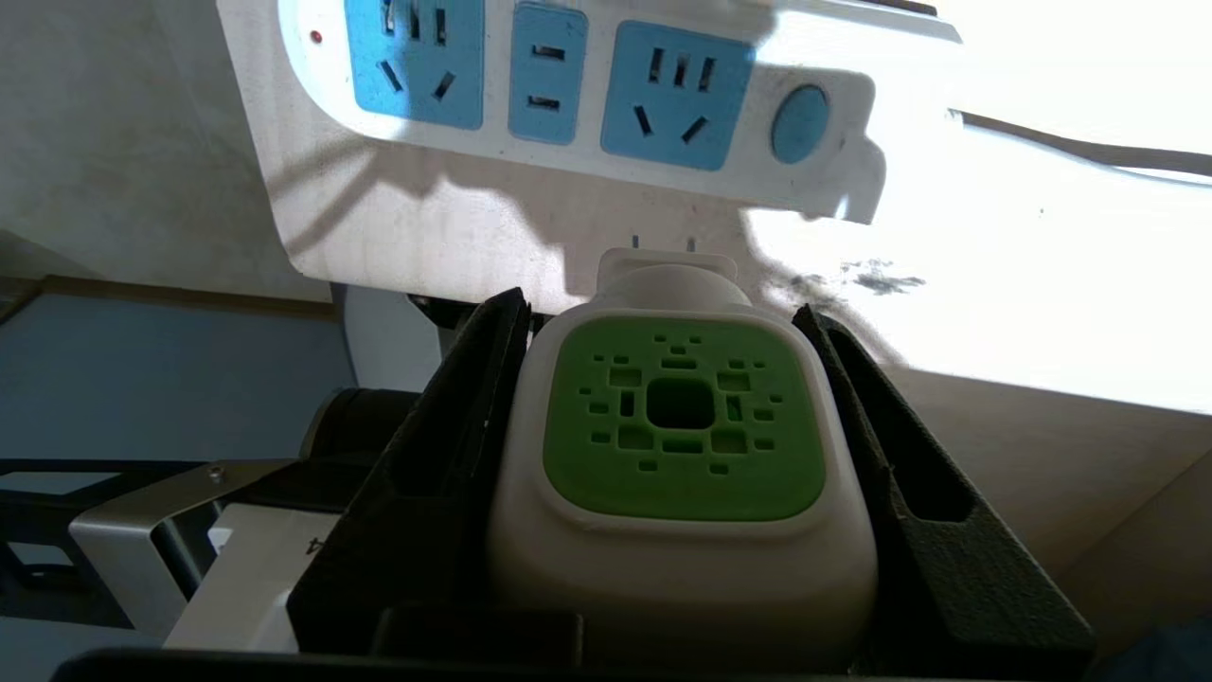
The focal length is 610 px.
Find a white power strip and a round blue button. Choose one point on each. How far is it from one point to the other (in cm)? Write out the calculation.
White power strip: pixel (868, 53), depth ≈ 17.8 cm
Round blue button: pixel (801, 116), depth ≈ 18.9 cm
Offset across the image ≈ 2.2 cm
Depth offset = 18.9 - 17.8 = 1.1 cm
Straight-line distance = sqrt(offset across the image^2 + depth offset^2) = sqrt(2.2^2 + 1.1^2) = 2.5 cm
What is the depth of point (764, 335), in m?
0.091
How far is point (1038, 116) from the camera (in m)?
0.186
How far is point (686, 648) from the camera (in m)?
0.067
